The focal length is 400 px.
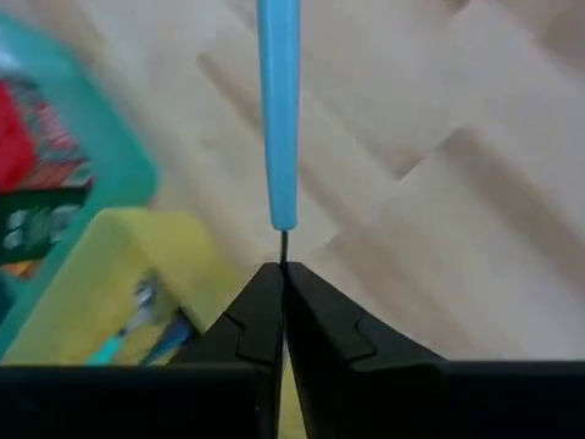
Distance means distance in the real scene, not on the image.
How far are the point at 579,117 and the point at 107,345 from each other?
354 millimetres

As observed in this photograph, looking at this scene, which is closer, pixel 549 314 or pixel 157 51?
pixel 549 314

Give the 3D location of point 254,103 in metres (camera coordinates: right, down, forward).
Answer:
(-0.026, -0.079, 0.267)

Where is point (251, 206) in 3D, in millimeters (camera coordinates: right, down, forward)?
(-29, -9, 279)

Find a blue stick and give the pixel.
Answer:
(279, 116)

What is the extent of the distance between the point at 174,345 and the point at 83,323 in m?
0.09

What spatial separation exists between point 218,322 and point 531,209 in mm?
205

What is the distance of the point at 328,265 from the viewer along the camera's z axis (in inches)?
10.44

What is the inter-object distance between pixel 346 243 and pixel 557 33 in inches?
5.96

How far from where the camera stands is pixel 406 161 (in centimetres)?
23.9

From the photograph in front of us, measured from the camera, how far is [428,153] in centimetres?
23.4

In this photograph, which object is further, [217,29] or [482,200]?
[217,29]

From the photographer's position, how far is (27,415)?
3.4cm

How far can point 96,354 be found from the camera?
1.083 feet

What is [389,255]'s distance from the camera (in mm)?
250

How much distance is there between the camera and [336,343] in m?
0.07

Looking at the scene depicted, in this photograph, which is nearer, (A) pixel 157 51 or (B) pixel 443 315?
(B) pixel 443 315

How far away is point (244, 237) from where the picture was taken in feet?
0.93
